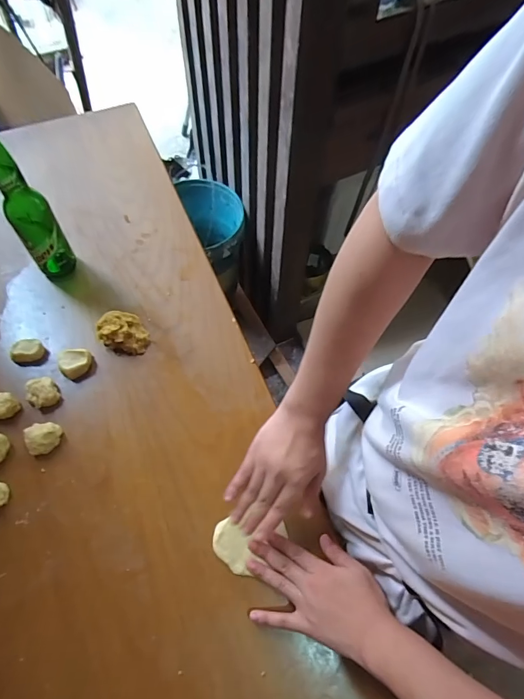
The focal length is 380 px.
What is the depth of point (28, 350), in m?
0.578
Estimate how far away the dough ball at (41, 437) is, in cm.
53.4
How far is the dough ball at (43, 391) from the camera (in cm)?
55.9
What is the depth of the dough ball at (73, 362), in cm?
58.0
